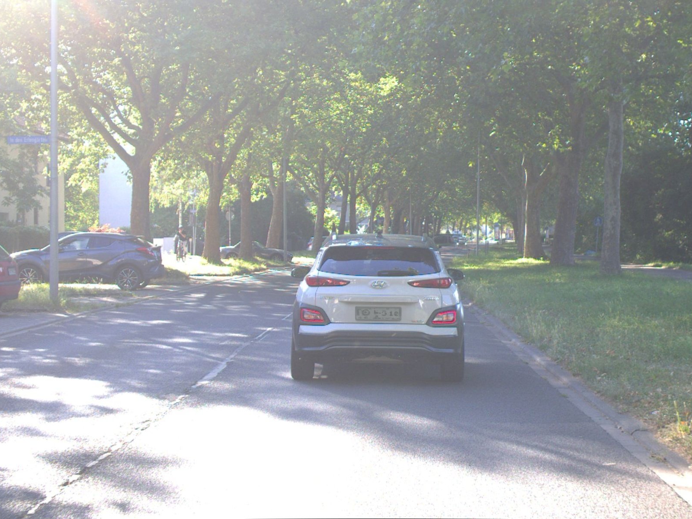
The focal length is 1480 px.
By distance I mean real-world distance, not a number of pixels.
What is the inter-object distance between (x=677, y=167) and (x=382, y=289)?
58.9 meters

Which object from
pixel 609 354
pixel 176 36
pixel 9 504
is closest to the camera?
pixel 9 504

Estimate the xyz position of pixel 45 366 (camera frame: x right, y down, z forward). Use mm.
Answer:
(-3467, 1222, 17125)

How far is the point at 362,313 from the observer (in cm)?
1428

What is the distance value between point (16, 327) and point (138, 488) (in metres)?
15.0

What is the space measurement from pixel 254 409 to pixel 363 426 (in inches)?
59.5

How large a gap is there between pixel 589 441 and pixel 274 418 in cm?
275

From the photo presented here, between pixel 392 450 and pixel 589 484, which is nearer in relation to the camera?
pixel 589 484

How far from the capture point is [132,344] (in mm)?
20619

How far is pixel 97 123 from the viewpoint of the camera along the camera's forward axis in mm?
52221

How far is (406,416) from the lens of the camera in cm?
1270

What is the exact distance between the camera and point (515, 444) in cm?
1108

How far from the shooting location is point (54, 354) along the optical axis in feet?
61.8

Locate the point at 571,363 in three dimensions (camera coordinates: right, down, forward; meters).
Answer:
(2.68, 1.22, 17.53)

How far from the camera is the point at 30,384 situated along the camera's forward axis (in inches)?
598

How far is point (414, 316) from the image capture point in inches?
571

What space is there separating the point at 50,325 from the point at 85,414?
11956 mm

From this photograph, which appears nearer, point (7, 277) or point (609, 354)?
point (609, 354)

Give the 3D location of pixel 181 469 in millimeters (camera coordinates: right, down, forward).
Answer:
(-1090, 1380, 9829)

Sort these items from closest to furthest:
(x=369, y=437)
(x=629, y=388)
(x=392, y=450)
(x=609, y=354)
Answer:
(x=392, y=450)
(x=369, y=437)
(x=629, y=388)
(x=609, y=354)

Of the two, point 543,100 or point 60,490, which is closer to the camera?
point 60,490

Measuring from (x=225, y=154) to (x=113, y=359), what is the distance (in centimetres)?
4403

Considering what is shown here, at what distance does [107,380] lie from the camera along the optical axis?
1570cm
